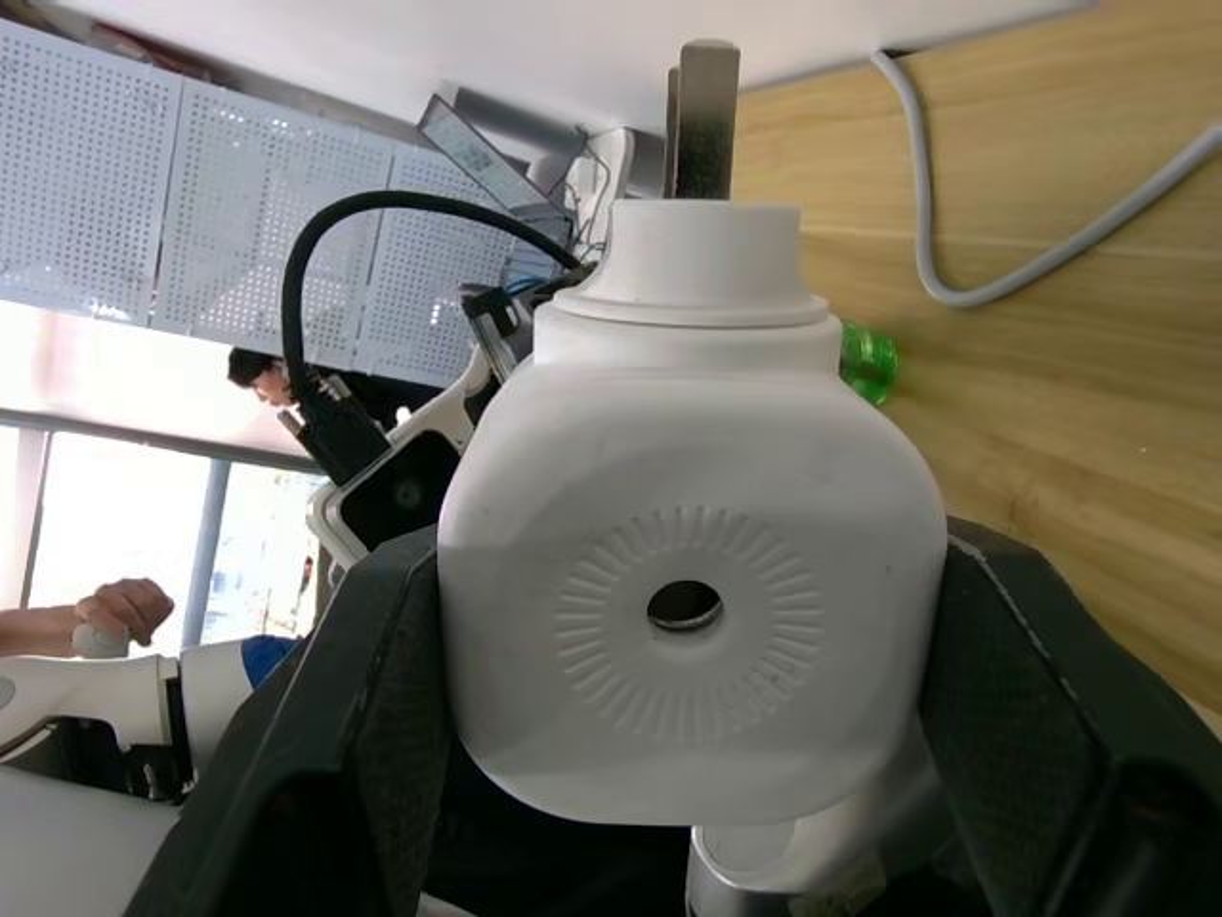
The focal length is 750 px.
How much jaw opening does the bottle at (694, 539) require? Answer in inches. Probably around 2.1 inches.
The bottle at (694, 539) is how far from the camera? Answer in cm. Its depth is about 7.9 centimetres.
